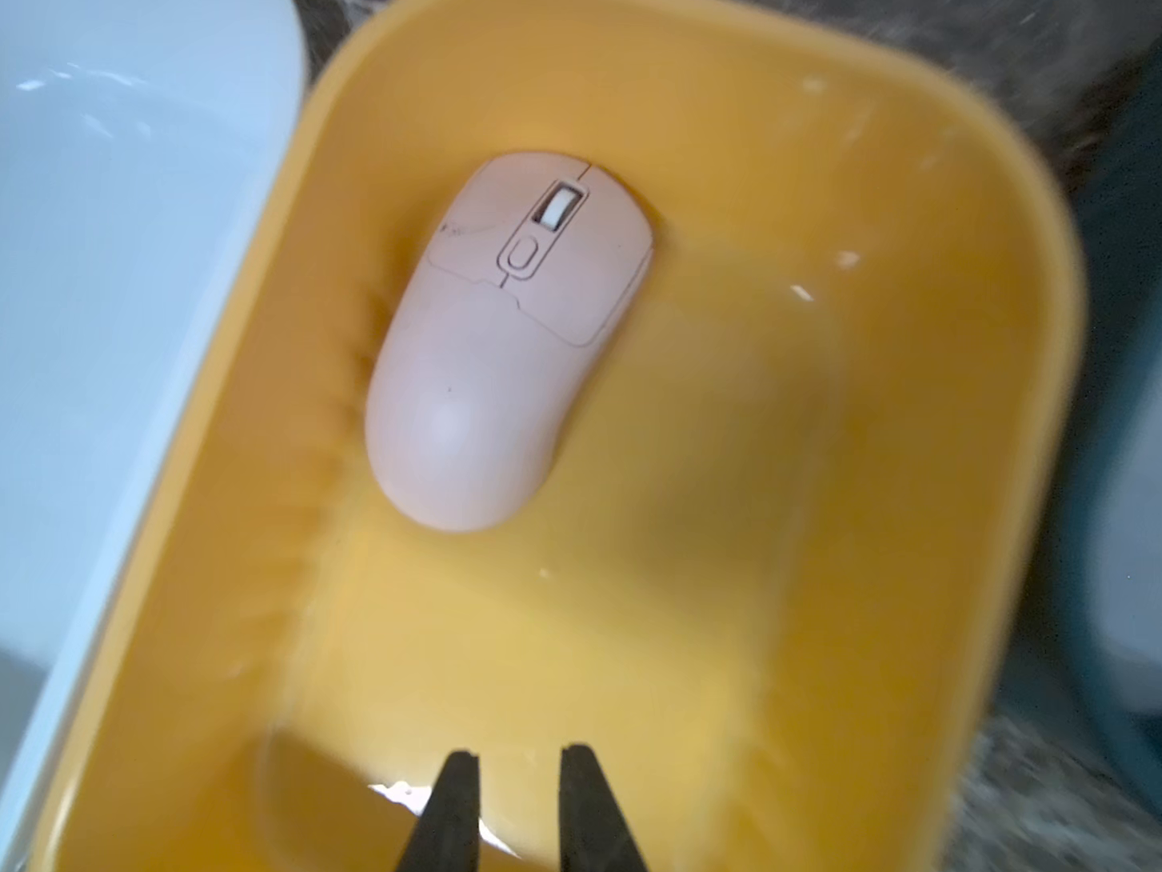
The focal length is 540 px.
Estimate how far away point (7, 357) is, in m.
0.19
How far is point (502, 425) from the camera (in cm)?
13.8
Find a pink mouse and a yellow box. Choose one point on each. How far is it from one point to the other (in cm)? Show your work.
Pink mouse: pixel (534, 262), depth ≈ 14.3 cm
Yellow box: pixel (737, 606), depth ≈ 16.5 cm
Offset across the image ≈ 11.0 cm
Depth offset = 16.5 - 14.3 = 2.2 cm
Total distance = sqrt(offset across the image^2 + depth offset^2) = sqrt(11.0^2 + 2.2^2) = 11.2 cm
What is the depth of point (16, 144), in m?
0.19
